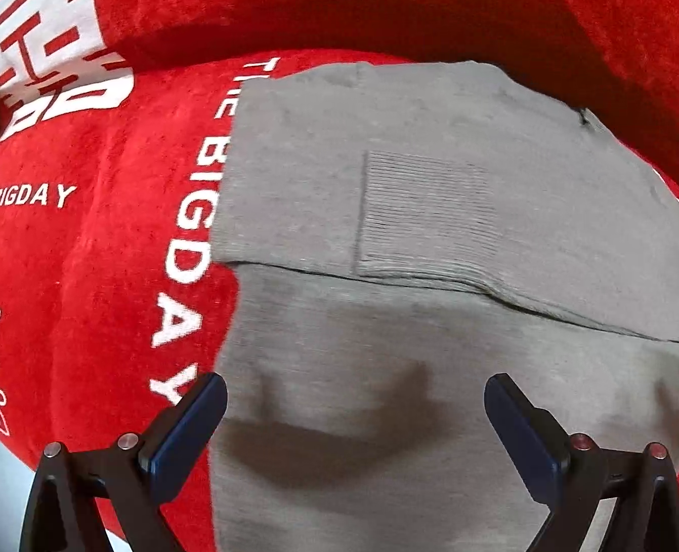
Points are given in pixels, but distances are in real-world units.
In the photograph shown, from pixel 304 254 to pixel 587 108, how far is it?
0.312 m

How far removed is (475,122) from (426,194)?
85 mm

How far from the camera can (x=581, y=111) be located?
212 mm

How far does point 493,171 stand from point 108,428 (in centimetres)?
32.3

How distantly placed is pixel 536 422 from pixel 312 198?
15.2 cm

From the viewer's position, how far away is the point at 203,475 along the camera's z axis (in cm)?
14.7

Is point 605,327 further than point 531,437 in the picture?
Yes

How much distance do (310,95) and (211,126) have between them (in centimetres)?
8.2

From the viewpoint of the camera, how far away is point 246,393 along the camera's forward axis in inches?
5.75

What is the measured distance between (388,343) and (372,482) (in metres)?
0.075

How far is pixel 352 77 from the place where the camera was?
20.8 cm

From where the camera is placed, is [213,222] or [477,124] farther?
[477,124]

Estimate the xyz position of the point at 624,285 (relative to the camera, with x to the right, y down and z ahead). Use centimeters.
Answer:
(21.4, 0.5, 16.3)

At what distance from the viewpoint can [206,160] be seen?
0.202 m

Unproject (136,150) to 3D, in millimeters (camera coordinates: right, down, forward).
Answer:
(-186, -115, 224)

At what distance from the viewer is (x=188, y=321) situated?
0.168m

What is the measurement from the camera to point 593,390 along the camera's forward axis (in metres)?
0.143

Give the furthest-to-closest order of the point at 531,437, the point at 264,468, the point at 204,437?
the point at 264,468
the point at 204,437
the point at 531,437

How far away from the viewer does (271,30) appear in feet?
0.699

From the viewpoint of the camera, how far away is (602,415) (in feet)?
0.451

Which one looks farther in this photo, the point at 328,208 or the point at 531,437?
the point at 328,208

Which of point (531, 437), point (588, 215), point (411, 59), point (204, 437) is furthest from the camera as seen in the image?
point (411, 59)

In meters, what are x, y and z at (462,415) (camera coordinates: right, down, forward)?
(0.064, 0.073, 0.144)
